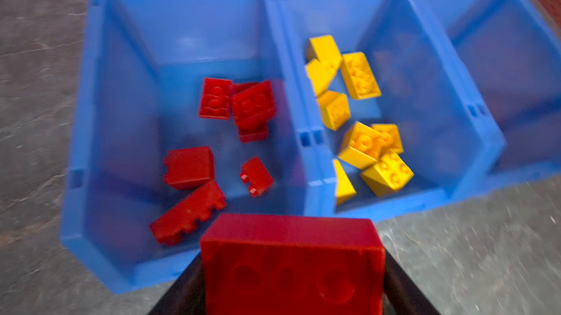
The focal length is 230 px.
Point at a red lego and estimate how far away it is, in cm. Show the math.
Pixel: (295, 271)
Edge pixels: (204, 268), (383, 277)
Size in pixels = √((383 - 204)² + (277 - 268)²) = 179 px
Actual size ≈ 6.3 cm
Distance = focal length × actual size / size in pixels = 230 × 6.3 / 179 = 8.1 cm
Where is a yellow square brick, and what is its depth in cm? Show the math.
Pixel: (333, 101)
Edge pixels: (330, 91), (339, 127)
Size in pixels = √((339 - 330)² + (127 - 91)²) = 37 px
Actual size ≈ 4.5 cm
Distance = focal length × actual size / size in pixels = 230 × 4.5 / 37 = 28.0 cm
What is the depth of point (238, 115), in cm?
24.3
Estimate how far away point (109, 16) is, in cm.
18.6
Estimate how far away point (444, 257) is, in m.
0.259
